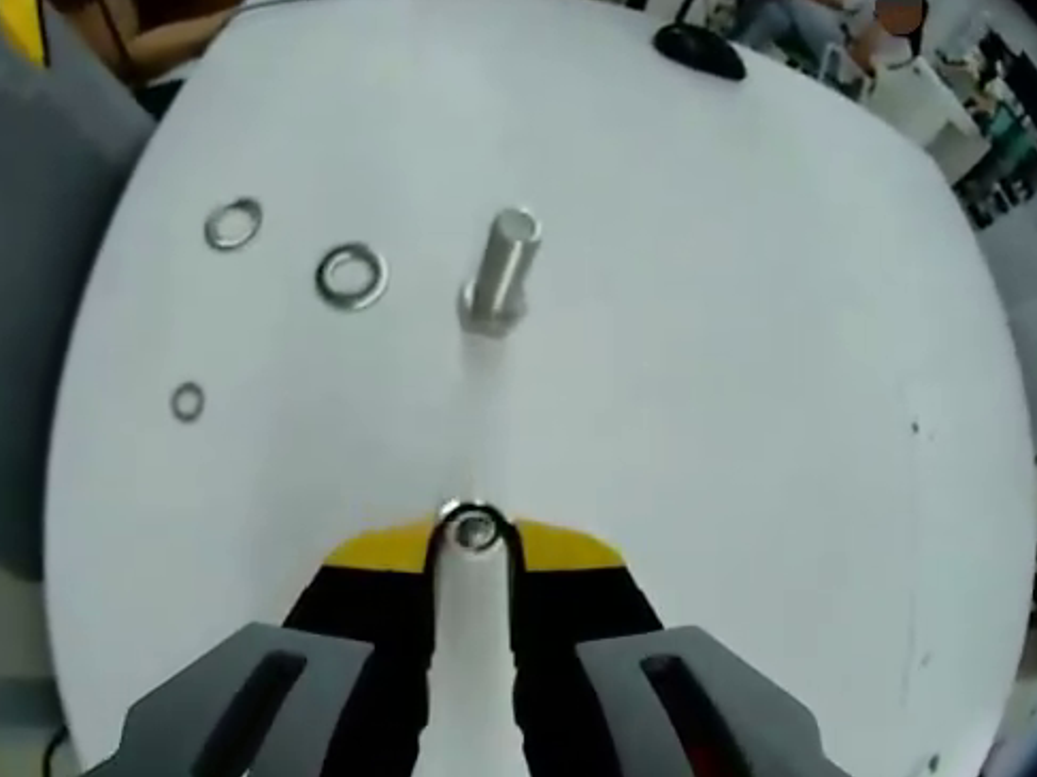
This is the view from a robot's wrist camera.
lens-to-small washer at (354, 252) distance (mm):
225
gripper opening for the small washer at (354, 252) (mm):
36
